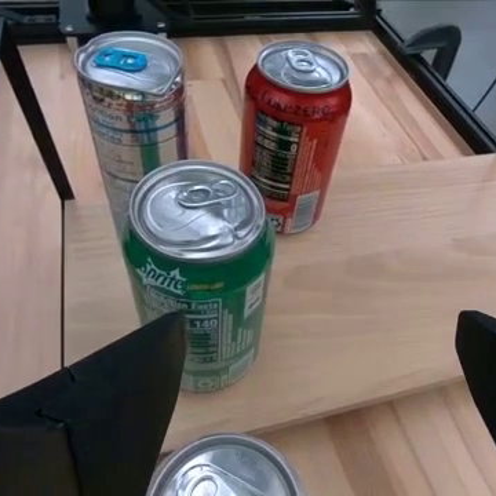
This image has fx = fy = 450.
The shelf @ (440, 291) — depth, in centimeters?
32.6 cm
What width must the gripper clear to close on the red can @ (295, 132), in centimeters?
6.0 cm
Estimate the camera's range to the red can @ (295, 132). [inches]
10.0 in
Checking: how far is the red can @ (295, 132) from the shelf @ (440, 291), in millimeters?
161 mm
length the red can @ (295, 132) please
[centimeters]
12.9 cm
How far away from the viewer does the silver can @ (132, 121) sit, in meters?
0.223 m
